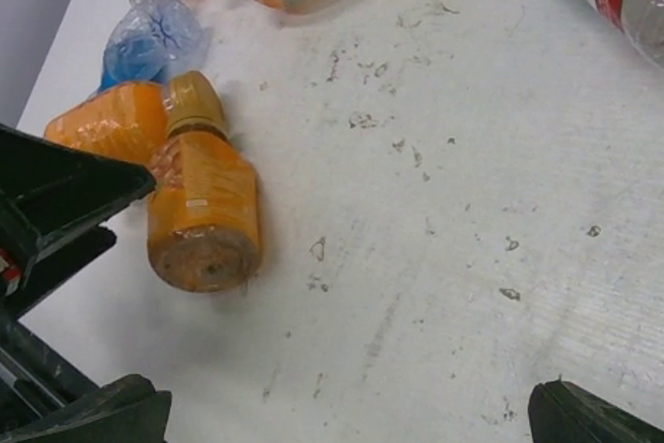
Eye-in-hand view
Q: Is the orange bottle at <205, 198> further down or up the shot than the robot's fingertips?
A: Up
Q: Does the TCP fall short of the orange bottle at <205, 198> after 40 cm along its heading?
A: No
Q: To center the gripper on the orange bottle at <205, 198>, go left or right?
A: left
